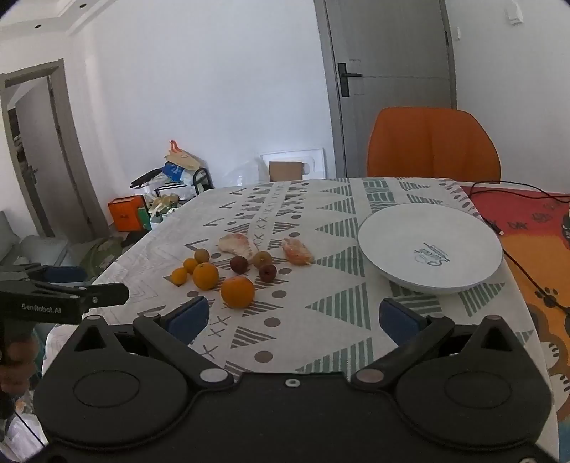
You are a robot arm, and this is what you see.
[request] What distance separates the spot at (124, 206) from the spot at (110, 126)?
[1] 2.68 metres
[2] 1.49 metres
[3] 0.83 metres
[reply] 3
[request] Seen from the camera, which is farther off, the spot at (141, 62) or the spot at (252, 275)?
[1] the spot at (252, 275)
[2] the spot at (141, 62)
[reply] 2
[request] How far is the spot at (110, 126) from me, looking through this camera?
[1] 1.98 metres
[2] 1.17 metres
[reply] 1
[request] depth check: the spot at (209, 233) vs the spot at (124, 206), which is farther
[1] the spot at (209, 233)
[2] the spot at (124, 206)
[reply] 2
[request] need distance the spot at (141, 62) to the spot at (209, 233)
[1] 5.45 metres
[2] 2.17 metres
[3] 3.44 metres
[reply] 2
